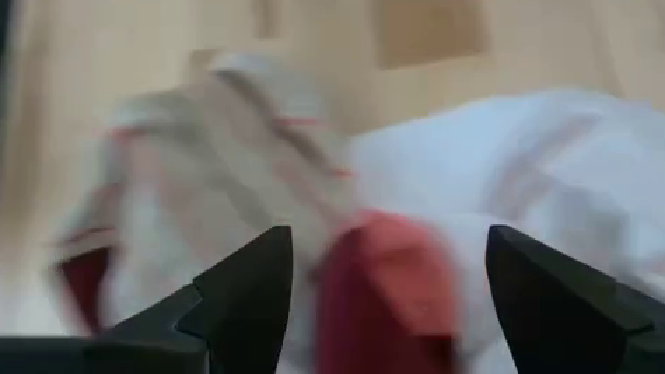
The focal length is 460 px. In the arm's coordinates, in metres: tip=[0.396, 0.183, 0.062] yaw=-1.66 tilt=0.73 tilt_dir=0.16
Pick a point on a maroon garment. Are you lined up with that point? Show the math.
Maroon garment: pixel (380, 271)
Where the gripper would land if lowered straight down: (403, 268)
Offset right in the picture: about -0.008 m
Offset up in the picture: about -0.001 m
Picture right, in the arm's axes = (cos(yaw), sin(yaw)) = (cos(-1.66), sin(-1.66)) = (-0.089, -0.996)
Picture up, in the arm's axes = (-sin(yaw), cos(yaw)) = (0.996, -0.089)
Move = offset right * picture right + offset up * picture up = -0.008 * (-0.089, -0.996) + (-0.001) * (0.996, -0.089) = (0.000, 0.008) m
Target = tip + move = (0.396, 0.183) + (0.000, 0.008) = (0.396, 0.191) m
Length of the move = sqrt(0.000^2 + 0.008^2) = 0.008 m
Lined up (within 0.02 m)? 0.008 < 0.02, so yes
